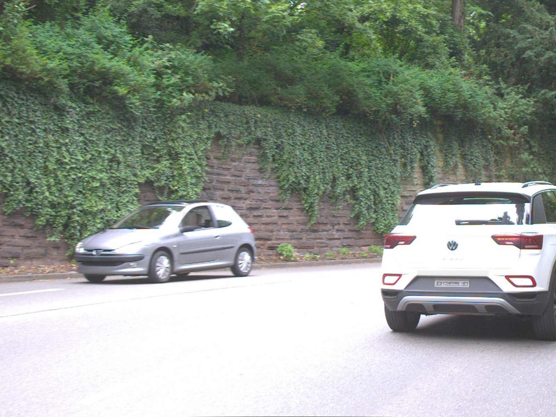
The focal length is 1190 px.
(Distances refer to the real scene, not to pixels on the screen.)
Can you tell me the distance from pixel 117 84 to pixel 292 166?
5608 millimetres

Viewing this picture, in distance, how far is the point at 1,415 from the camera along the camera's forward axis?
7.83 m

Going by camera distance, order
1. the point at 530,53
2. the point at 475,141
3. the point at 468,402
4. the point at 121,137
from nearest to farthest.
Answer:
the point at 468,402, the point at 121,137, the point at 475,141, the point at 530,53

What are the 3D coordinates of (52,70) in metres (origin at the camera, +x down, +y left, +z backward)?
(-2.74, 4.48, -23.67)

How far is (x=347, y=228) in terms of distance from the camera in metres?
30.4

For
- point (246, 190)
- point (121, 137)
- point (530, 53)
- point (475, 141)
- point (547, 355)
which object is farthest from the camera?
point (530, 53)

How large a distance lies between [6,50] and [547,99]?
20.1 metres

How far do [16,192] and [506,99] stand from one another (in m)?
18.6

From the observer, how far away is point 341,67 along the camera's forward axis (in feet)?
107

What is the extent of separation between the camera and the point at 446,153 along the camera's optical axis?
3370cm

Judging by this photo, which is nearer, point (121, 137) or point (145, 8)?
point (121, 137)

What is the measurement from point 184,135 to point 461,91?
402 inches

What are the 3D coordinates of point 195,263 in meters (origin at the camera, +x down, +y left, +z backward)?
(0.96, 1.43, -20.78)

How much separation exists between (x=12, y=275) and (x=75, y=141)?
3879mm

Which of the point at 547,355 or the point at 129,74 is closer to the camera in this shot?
the point at 547,355

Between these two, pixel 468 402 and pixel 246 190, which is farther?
pixel 246 190

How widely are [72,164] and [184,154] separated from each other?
10.6 ft

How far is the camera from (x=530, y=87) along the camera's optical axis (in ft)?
121

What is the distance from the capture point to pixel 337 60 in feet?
106

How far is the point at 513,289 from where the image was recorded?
10.8 meters

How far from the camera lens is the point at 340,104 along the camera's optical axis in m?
30.0

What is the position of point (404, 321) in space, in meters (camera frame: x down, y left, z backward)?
(1.14, -1.28, -12.04)

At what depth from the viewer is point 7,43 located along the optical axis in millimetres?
22057
